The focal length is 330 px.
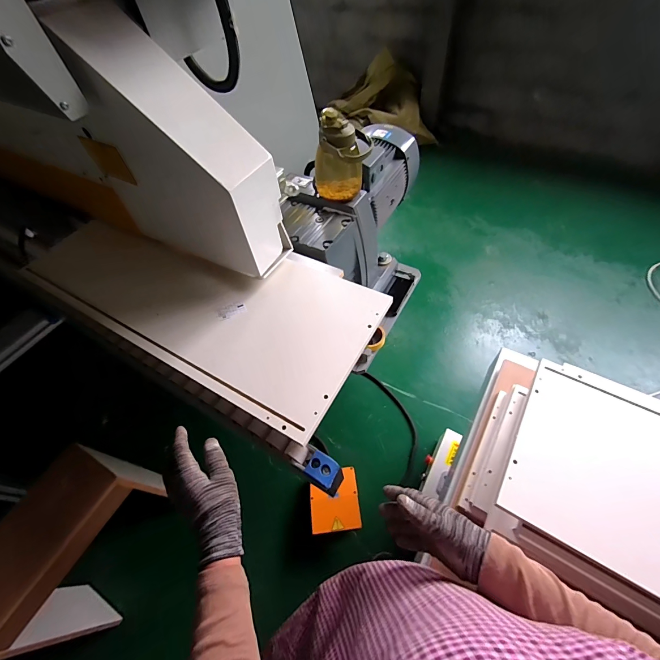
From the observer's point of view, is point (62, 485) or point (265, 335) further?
point (62, 485)

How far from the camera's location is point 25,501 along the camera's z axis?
0.805 m

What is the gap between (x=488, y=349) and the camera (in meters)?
1.679

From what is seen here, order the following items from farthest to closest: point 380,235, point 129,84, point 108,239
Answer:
point 380,235, point 108,239, point 129,84

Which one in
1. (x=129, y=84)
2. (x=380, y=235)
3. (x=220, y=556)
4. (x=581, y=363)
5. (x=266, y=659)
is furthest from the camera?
(x=380, y=235)

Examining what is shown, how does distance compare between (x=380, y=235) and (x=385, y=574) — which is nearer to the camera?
(x=385, y=574)

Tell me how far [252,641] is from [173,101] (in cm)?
73.3

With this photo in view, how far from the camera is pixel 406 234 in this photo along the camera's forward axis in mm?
2232

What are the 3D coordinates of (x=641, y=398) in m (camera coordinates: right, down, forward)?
(0.615, 0.135, 0.647)

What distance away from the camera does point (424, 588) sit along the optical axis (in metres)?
0.395

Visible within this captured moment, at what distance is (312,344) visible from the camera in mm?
628

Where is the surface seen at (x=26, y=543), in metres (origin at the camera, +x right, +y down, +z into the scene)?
(-0.719, 0.506, 0.774)

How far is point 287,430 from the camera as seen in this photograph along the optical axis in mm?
515

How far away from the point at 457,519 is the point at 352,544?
36.95 inches

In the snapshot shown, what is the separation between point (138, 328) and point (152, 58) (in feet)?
1.496

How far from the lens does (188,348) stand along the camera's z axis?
23.94 inches

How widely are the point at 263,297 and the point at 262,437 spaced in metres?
0.288

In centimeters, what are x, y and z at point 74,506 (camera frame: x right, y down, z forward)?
(-65.2, 45.0, 83.5)

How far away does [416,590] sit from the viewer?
0.395 m

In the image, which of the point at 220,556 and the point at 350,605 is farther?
the point at 350,605

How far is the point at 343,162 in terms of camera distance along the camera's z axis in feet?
2.563

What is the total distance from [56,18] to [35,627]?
1.309m

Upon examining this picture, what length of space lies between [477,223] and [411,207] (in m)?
0.481
